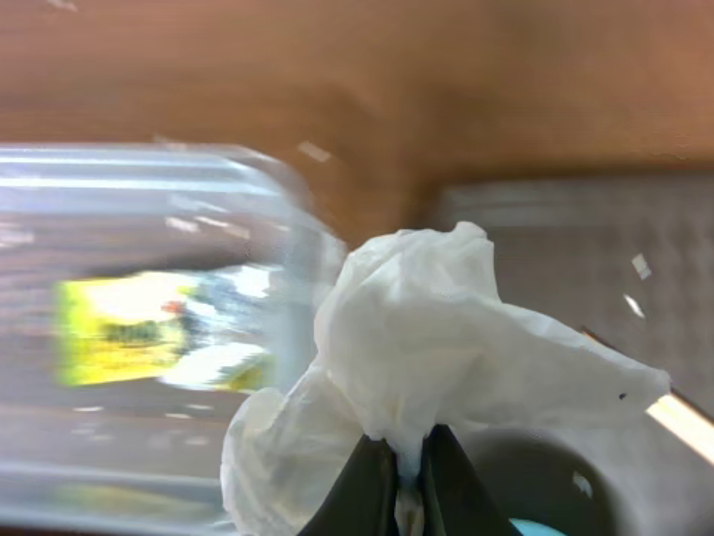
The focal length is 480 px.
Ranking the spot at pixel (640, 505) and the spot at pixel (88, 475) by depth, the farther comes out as the spot at pixel (88, 475).
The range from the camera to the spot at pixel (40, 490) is 11.7 inches.
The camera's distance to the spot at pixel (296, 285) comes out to 10.6 inches.
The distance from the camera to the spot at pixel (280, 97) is 11.1 inches.
